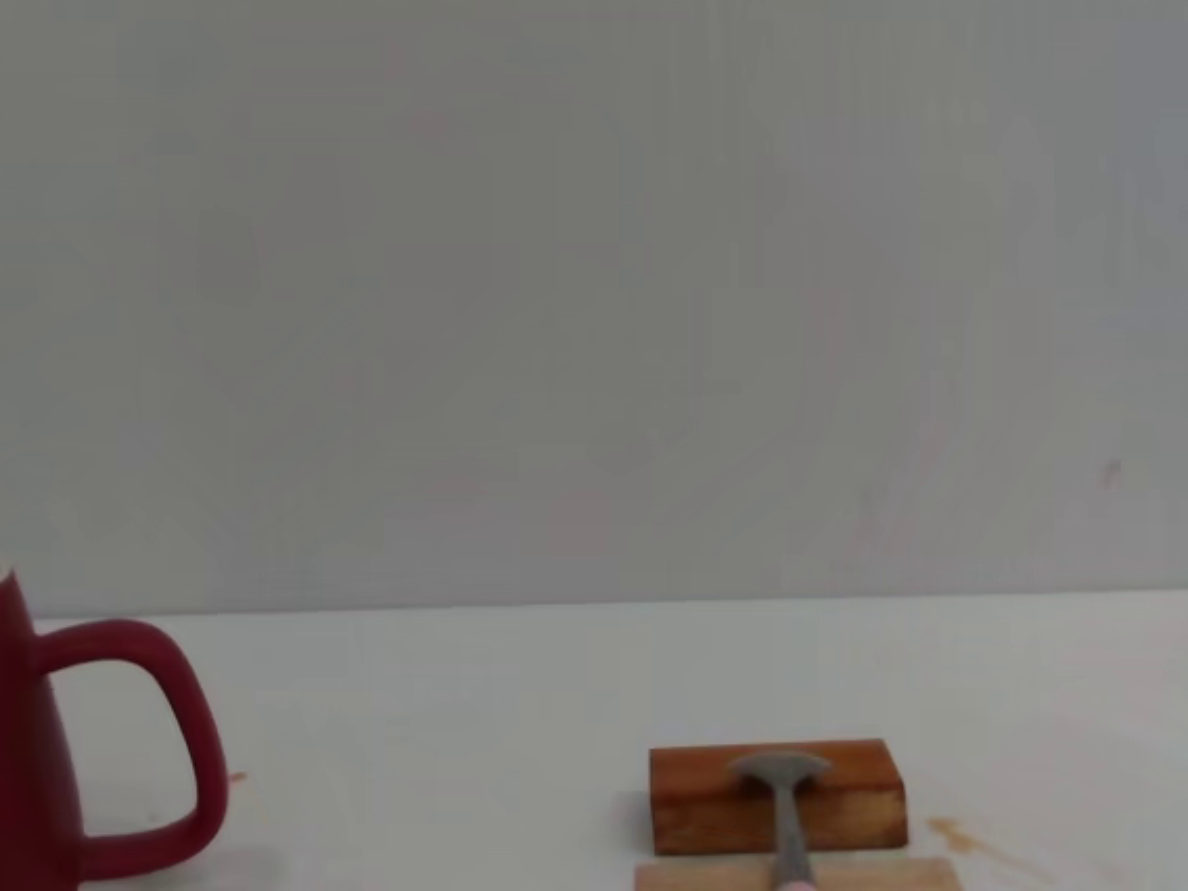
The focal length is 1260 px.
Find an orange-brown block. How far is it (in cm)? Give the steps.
Pixel: (707, 808)
Endpoints: (651, 801), (904, 793)
Span in pixels = √((904 − 651)² + (801 − 793)²) = 253 px
True span ≈ 6.1 cm
Depth = focal length × true span / span in pixels = 1260 × 6.1 / 253 = 30.4 cm
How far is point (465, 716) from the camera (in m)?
0.41
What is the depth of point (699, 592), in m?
0.51
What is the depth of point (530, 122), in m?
0.48
